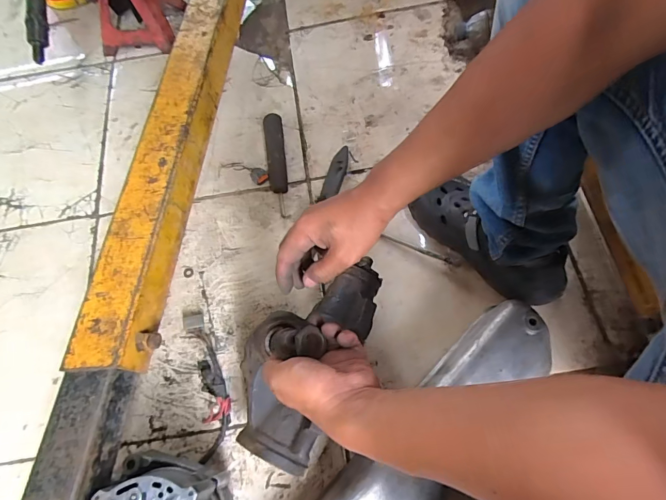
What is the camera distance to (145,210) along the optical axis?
53.2cm

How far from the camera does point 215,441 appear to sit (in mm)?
562

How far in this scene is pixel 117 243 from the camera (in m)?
0.515

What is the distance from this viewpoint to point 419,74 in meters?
0.792

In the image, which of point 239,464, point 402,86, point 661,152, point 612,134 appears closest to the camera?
point 661,152

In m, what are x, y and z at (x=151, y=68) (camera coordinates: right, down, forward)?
(-0.389, -0.388, 0.844)

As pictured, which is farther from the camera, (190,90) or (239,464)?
(190,90)

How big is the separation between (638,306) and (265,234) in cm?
54.9

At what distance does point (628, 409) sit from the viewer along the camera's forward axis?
0.203 metres

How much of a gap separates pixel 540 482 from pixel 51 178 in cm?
87.5

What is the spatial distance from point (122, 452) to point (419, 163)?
0.569 meters

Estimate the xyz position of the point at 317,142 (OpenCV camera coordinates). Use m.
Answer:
(-0.031, -0.209, 0.762)

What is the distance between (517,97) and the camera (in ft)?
0.995

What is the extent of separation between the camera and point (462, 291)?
24.50 inches

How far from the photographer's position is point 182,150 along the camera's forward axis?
0.576m

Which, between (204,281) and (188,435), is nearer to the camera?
(188,435)

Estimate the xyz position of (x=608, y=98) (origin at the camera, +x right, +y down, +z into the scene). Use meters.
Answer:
(0.227, -0.125, 0.324)

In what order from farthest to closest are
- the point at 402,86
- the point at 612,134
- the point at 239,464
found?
the point at 402,86 → the point at 239,464 → the point at 612,134

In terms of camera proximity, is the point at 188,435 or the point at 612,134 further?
the point at 188,435

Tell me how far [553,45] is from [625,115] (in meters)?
0.101

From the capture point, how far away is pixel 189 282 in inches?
26.12

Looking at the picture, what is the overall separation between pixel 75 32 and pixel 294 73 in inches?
20.98

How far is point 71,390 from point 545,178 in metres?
0.600
